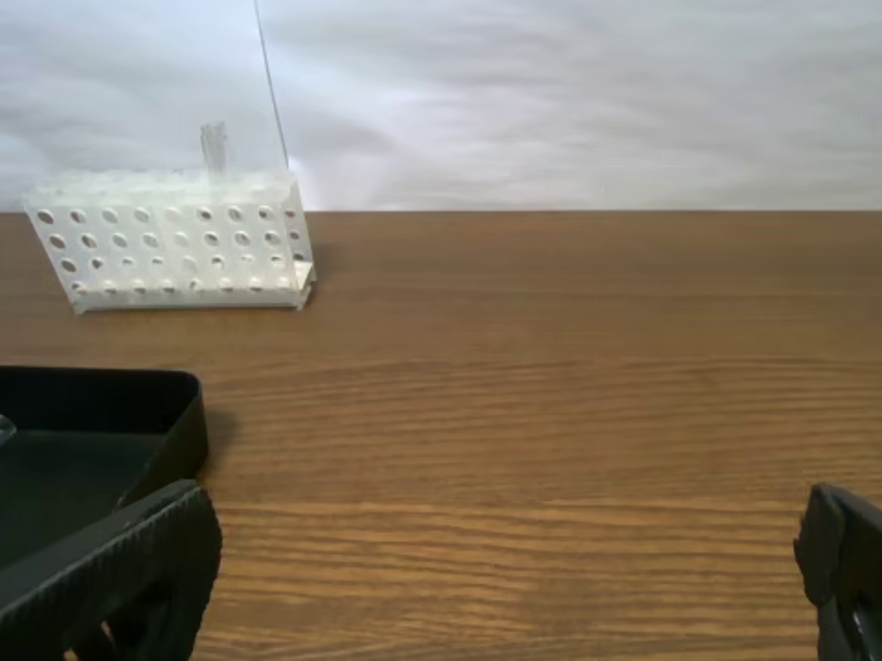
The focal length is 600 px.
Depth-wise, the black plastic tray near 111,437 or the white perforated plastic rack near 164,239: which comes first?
The black plastic tray.
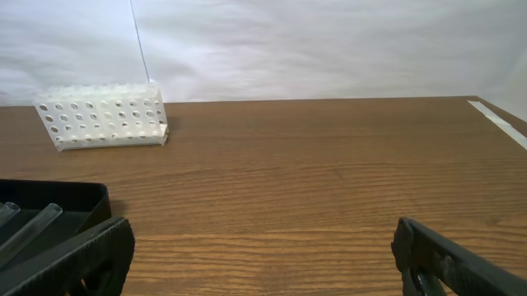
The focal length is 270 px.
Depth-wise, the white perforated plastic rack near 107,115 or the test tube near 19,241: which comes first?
The test tube.
